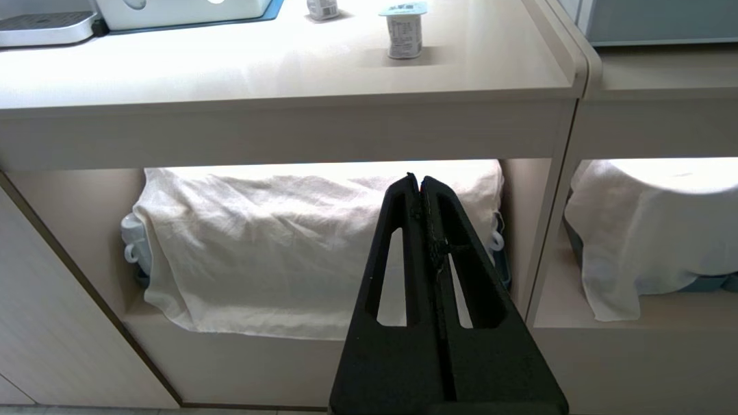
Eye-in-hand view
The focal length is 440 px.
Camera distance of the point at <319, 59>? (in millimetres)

627 millimetres.

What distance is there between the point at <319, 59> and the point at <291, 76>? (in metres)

0.057 metres.

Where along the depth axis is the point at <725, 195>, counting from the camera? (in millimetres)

726 millimetres.

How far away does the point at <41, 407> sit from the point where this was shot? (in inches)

49.0 inches.

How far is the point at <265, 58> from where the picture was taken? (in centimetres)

64.8 centimetres.

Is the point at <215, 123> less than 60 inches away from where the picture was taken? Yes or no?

Yes.

